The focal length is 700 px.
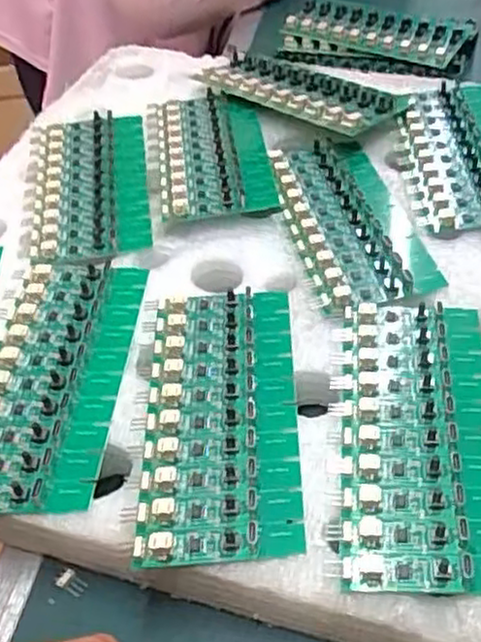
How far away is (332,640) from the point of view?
253 mm

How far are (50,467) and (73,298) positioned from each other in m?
0.099

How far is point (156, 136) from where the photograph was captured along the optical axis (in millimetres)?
454

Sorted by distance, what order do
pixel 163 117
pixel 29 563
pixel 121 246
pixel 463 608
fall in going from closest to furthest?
pixel 463 608 → pixel 29 563 → pixel 121 246 → pixel 163 117

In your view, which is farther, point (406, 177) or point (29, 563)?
point (406, 177)

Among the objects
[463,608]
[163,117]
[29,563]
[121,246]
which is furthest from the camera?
[163,117]

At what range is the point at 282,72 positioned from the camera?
483mm

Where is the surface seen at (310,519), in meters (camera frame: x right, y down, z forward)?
(0.027, 0.075, 0.257)

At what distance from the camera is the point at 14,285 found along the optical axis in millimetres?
368

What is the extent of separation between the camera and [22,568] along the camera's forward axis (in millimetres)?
297

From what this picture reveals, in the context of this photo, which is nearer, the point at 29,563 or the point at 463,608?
the point at 463,608

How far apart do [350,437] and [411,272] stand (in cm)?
10.2

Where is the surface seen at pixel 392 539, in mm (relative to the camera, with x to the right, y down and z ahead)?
(55, 79, 243)

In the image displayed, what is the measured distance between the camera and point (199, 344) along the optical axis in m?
0.325

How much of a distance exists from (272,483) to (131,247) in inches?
6.57

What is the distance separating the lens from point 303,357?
1.038 ft

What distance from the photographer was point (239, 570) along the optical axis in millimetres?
247

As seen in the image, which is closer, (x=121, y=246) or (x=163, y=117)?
(x=121, y=246)

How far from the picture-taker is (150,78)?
1.717 ft

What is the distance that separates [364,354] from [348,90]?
21.7 centimetres

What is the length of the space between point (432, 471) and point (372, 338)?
0.236ft

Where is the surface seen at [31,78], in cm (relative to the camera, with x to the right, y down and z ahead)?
(-25.1, -29.4, 93.8)

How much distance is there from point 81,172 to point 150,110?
72 millimetres
